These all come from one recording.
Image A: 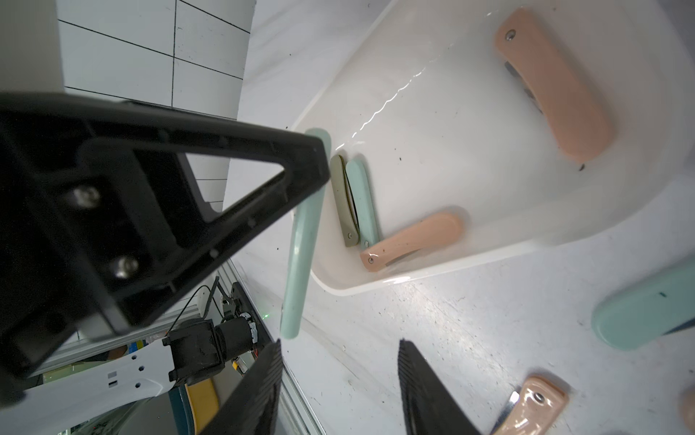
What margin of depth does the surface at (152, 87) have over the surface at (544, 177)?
The surface at (152, 87) sits 27.8 cm further back.
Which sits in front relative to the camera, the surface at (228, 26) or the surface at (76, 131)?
That would be the surface at (76, 131).
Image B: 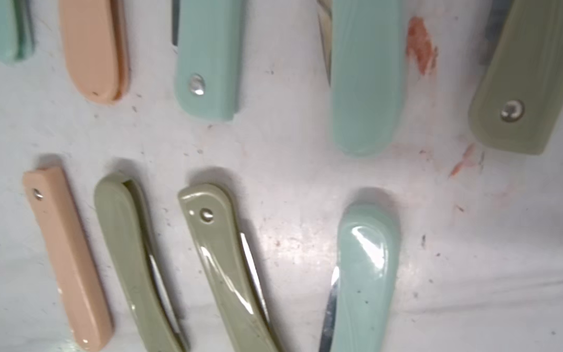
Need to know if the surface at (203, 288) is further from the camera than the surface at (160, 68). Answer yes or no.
Yes
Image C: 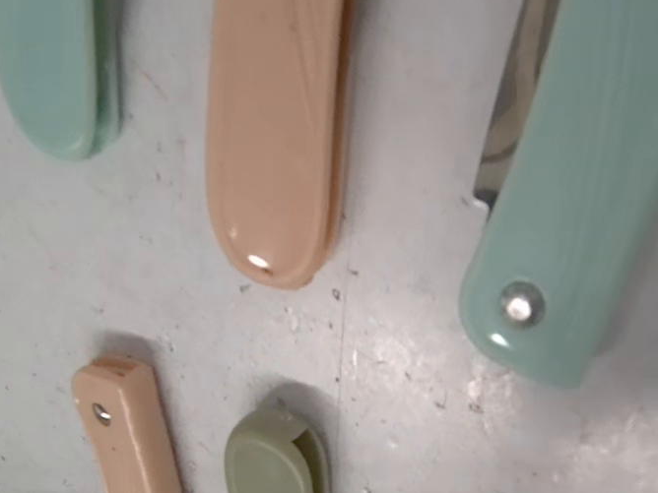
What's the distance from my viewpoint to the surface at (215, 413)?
Its depth is about 14.8 cm.
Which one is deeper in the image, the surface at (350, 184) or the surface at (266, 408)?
I'd go with the surface at (266, 408).
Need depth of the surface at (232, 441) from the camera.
I'd estimate 13.4 cm.
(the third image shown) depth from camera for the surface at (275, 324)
Its depth is about 13.1 cm.
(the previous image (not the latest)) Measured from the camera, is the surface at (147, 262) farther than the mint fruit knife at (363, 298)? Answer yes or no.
Yes
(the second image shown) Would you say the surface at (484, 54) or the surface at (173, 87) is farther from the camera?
It's the surface at (173, 87).
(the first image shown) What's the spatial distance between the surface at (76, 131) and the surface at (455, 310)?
Roughly 24.3 cm in a straight line.
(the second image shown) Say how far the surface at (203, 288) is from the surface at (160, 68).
Roughly 9.2 cm.
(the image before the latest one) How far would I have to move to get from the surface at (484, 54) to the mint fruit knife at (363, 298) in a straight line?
Around 8.3 cm, point to point.
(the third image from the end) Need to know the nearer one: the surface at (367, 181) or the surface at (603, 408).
I'd say the surface at (603, 408).
